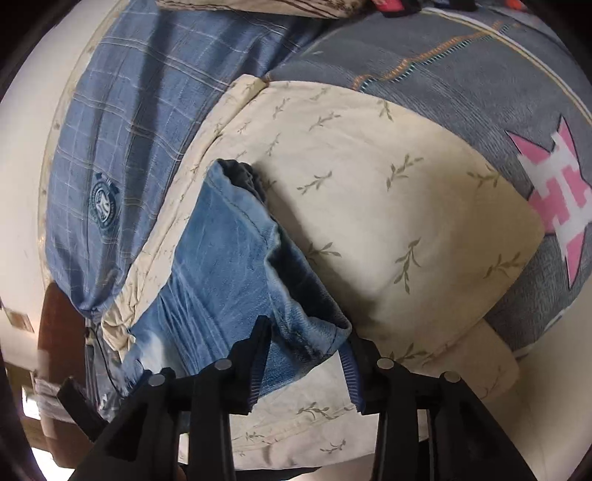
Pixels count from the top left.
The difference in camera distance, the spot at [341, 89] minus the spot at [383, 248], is 3.5 cm.
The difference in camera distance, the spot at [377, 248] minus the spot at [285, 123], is -6.7 cm.
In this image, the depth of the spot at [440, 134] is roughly 9.1 cm.
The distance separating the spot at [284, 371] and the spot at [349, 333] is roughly 4.4 cm.
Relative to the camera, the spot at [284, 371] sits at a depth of 11.3 cm.
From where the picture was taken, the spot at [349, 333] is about 9.7 cm away.
